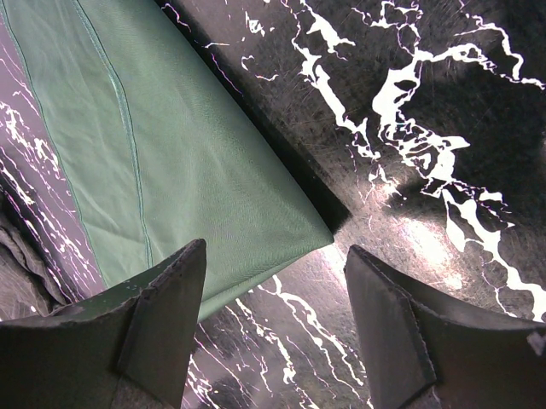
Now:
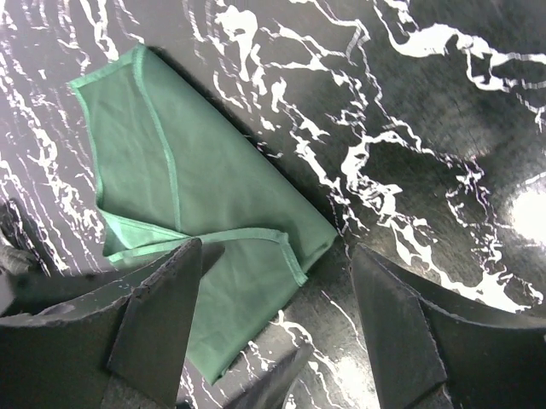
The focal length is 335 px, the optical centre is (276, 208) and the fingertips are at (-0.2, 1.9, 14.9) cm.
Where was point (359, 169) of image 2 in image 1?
[401, 106]
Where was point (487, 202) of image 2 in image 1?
out of view
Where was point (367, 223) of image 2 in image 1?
[404, 189]
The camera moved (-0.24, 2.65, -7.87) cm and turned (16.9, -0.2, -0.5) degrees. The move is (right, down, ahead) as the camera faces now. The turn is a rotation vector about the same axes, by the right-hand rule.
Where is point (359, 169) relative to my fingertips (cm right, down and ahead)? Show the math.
In image 1: (401, 106)
Lens distortion: small
Corrected for the turn = (401, 106) rotated by (-16.9, 0.2, 0.5) degrees = (397, 209)
Parallax in y = 209 - 169 = 40 px
Pixels from centre = 209 - 208 = 1 px
Depth = (focal length · move down - pixels from centre · move ahead) / parallax = (335 · 2.65 - 1 · (-7.87)) / 40 = (887.75 - (-7.87)) / 40 = 895.62 / 40 = 22.4 cm
Right of the camera = (x - centre x) · depth / focal length = (359 - 276) · 22.4 / 335 = 5.5 cm
Down from the camera = (y - centre y) · depth / focal length = (169 - 208) · 22.4 / 335 = -2.6 cm
Offset = (right, down, depth) - fingertips = (5.5, -2.6, 22.4) - (-0.2, 1.9, 14.9) = (5.7, -4.5, 7.5) cm
Between the fingers? no
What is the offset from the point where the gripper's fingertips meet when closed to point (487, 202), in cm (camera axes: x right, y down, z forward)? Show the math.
In image 1: out of view, so can't triangulate
Depth ≈ 18.6 cm
Right of the camera ≈ 11.9 cm
Down from the camera ≈ -0.3 cm
Offset = (right, down, depth) - fingertips = (11.9, -0.3, 18.6) - (-0.2, 1.9, 14.9) = (12.1, -2.2, 3.7) cm
Between the fingers? no
